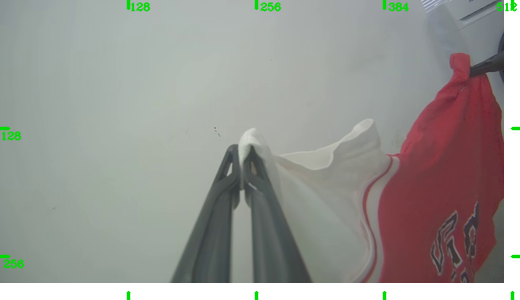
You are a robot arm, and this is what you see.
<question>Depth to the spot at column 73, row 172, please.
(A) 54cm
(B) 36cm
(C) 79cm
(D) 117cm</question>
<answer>(A) 54cm</answer>
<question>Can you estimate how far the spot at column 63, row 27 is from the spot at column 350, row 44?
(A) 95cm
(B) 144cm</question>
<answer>(A) 95cm</answer>
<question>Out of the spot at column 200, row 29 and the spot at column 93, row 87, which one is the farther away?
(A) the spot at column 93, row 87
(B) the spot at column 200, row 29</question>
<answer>(B) the spot at column 200, row 29</answer>
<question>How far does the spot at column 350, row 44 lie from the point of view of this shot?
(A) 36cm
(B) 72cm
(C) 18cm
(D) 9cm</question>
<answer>(B) 72cm</answer>
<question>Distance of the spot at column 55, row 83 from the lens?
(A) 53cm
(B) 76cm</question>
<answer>(A) 53cm</answer>
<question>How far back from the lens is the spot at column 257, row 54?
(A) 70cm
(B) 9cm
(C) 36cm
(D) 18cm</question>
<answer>(A) 70cm</answer>
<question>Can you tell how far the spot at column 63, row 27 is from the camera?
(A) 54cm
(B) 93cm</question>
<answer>(A) 54cm</answer>
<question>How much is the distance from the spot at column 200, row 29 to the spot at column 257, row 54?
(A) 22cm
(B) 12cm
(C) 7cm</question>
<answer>(A) 22cm</answer>
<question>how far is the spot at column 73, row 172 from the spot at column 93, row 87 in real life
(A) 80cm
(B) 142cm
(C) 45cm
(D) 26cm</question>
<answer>(D) 26cm</answer>
